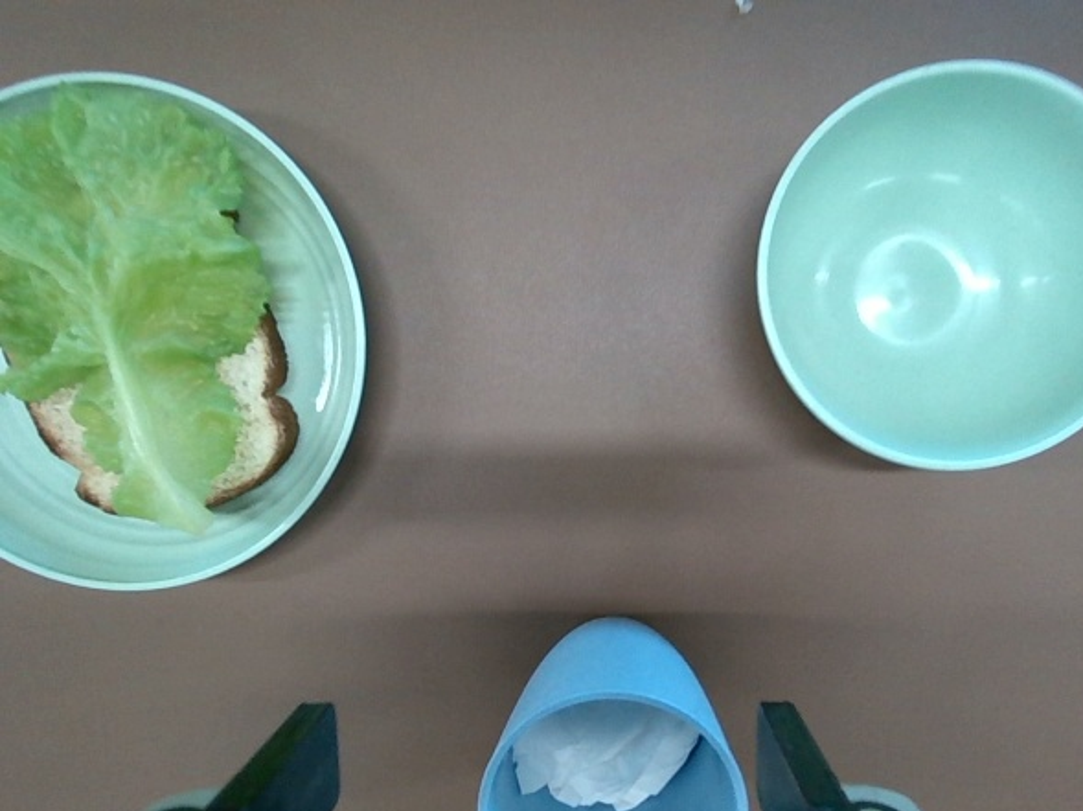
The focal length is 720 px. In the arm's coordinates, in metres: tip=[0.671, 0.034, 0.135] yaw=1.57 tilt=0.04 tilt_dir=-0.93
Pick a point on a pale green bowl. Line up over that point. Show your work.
Pale green bowl: at (966, 267)
Spot straight below the gripper: (581, 557)
Offset right in the picture ≈ 0.153 m
Offset up in the picture ≈ 0.117 m
Picture right, in the arm's axes = (cos(yaw), sin(yaw)) = (cos(1.57), sin(1.57)) = (0.001, 1.000)
Picture up, in the arm's axes = (-sin(yaw), cos(yaw)) = (-1.000, 0.001)
Move = offset right · picture right + offset up · picture up = 0.153 · (0.001, 1.000) + 0.117 · (-1.000, 0.001) = (-0.117, 0.153) m
Goal = tip + move = (0.671, 0.034) + (-0.117, 0.153) = (0.554, 0.187) m
Length of the move = √((-0.117)² + 0.153²) = 0.193 m
Lined up to begin with (within 0.02 m)? 0.193 ≥ 0.02, so no
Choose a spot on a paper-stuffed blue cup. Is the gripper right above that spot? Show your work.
Paper-stuffed blue cup: at (644, 804)
Spot straight below the gripper: (581, 557)
Offset right in the picture ≈ 0.025 m
Offset up in the picture ≈ -0.088 m
Picture right, in the arm's axes = (cos(yaw), sin(yaw)) = (cos(1.57), sin(1.57)) = (0.001, 1.000)
Picture up, in the arm's axes = (-sin(yaw), cos(yaw)) = (-1.000, 0.001)
Move = offset right · picture right + offset up · picture up = 0.025 · (0.001, 1.000) + (-0.088) · (-1.000, 0.001) = (0.088, 0.025) m
Goal = tip + move = (0.671, 0.034) + (0.088, 0.025) = (0.759, 0.059) m
Length of the move = √(0.088² + 0.025²) = 0.091 m
Lined up (within 0.02 m)? 0.091 ≥ 0.02, so no
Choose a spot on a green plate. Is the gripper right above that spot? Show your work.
Green plate: at (59, 537)
Spot straight below the gripper: (581, 557)
Offset right in the picture ≈ -0.216 m
Offset up in the picture ≈ 0.015 m
Picture right, in the arm's axes = (cos(yaw), sin(yaw)) = (cos(1.57), sin(1.57)) = (0.001, 1.000)
Picture up, in the arm's axes = (-sin(yaw), cos(yaw)) = (-1.000, 0.001)
Move = offset right · picture right + offset up · picture up = -0.216 · (0.001, 1.000) + 0.015 · (-1.000, 0.001) = (-0.015, -0.216) m
Goal = tip + move = (0.671, 0.034) + (-0.015, -0.216) = (0.656, -0.182) m
Length of the move = √((-0.015)² + (-0.216)²) = 0.217 m
Lined up (within 0.02 m)? 0.217 ≥ 0.02, so no
